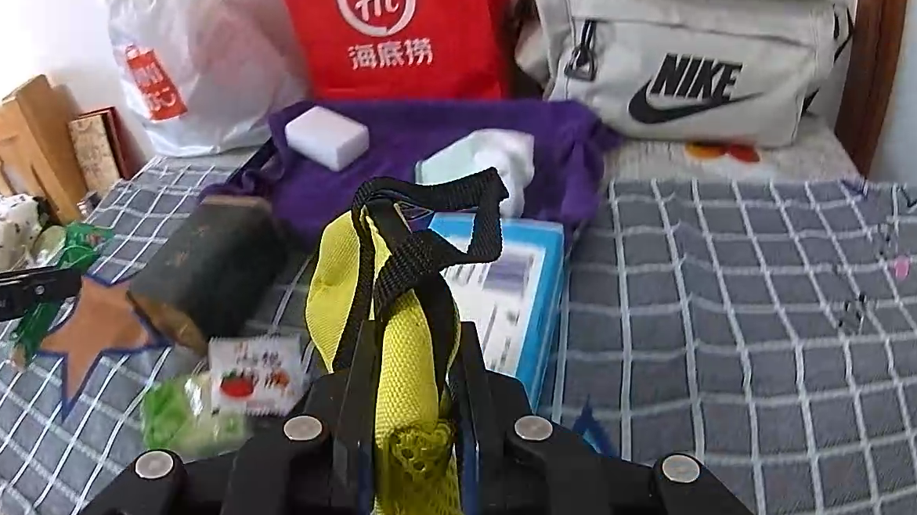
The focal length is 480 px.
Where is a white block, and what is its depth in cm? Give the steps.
Position in the image: (327, 137)
Endpoints: (315, 161), (338, 114)
Apparent size = √((338 - 315)² + (161 - 114)²) = 52 px
True size ≈ 5.7 cm
Distance = focal length × true size / apparent size = 480 × 5.7 / 52 = 52.6 cm
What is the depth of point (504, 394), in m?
0.09
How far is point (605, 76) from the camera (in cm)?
42.8
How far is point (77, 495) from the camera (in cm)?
24.0
